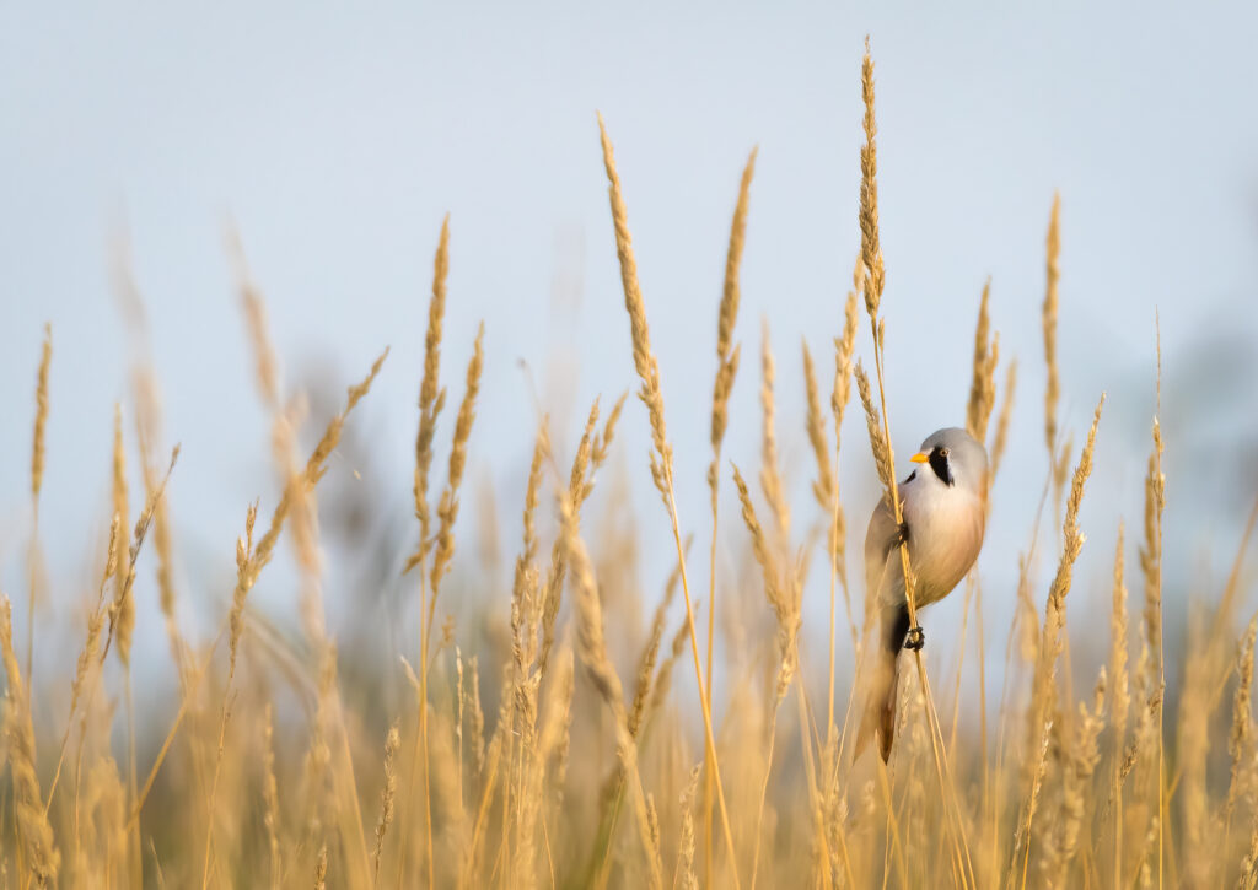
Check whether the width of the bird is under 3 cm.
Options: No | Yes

No

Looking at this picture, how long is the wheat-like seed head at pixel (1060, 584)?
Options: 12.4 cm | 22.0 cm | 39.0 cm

12.4 cm

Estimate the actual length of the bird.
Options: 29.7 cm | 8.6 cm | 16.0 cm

16.0 cm

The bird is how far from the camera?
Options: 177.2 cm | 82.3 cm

82.3 cm

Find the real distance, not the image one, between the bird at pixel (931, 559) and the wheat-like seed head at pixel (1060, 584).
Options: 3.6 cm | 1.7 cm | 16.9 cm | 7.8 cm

16.9 cm

